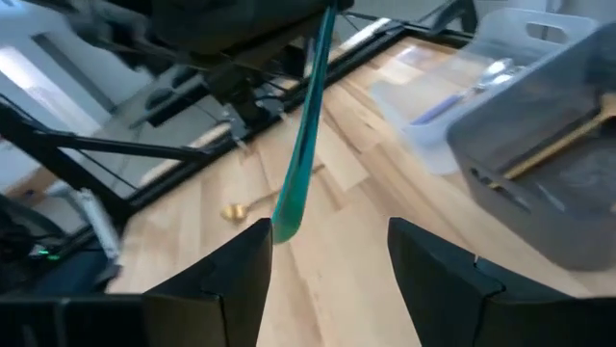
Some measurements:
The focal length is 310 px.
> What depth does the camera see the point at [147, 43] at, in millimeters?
172 mm
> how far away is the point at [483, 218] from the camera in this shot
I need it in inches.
11.8 in
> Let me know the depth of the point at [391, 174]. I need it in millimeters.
398 mm
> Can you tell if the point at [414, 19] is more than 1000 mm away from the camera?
nope
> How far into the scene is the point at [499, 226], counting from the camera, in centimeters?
28.5 cm
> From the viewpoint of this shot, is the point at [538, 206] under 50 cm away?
yep
